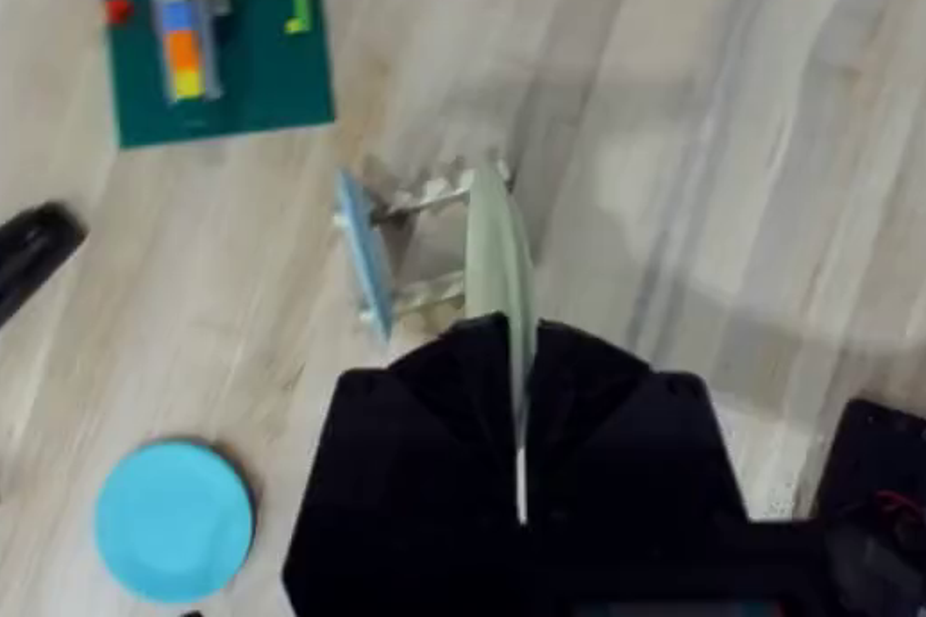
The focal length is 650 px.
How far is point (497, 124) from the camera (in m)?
0.474
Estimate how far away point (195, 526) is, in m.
0.474
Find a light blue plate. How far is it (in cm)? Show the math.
Position in the image: (174, 503)
Edge pixels: (95, 522), (252, 522)
Size in the image = 252 − 95 = 157 px
Real size ≈ 11.6 cm
Distance from the camera = focal length × real size ÷ size in the image = 650 × 11.6 ÷ 157 = 48.0 cm
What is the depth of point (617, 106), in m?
0.471
